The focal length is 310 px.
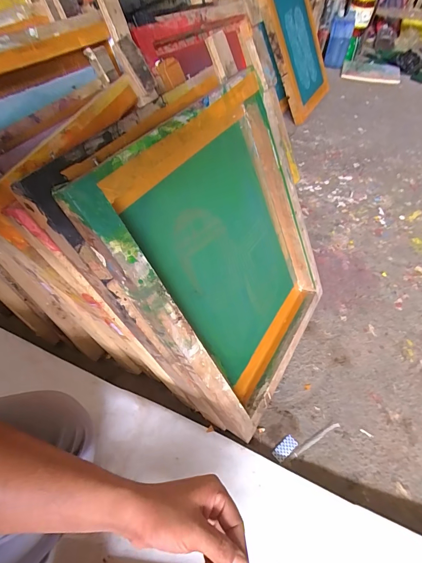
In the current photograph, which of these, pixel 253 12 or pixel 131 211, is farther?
pixel 253 12

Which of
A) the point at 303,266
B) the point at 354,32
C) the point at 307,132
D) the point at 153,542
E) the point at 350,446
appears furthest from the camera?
the point at 354,32

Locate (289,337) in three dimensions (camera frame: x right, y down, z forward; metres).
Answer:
(0.152, 0.108, 0.602)

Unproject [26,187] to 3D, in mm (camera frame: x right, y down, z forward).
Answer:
(-173, -89, 291)

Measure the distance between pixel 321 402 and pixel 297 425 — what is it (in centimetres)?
6.7

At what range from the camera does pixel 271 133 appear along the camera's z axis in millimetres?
494

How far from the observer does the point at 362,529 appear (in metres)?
0.44

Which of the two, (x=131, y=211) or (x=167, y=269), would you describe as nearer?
(x=131, y=211)

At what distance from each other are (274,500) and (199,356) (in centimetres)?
25.7

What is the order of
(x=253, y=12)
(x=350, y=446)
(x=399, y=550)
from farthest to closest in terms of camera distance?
(x=253, y=12), (x=350, y=446), (x=399, y=550)

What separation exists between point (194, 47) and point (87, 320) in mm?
672

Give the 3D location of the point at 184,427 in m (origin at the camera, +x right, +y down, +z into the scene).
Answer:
(-0.044, 0.242, 0.514)

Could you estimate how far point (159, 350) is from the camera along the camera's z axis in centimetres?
41.3

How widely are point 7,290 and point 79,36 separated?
16.23 inches

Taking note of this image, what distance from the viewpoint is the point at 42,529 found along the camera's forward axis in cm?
31.1

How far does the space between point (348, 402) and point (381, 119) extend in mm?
1147

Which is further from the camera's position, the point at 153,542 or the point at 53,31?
the point at 53,31

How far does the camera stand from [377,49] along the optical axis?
1.59m

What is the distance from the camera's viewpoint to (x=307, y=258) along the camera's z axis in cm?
62.9

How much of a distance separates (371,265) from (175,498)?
0.67 meters

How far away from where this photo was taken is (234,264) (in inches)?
20.36

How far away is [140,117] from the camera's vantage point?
375 millimetres

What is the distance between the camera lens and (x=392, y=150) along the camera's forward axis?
107.0cm
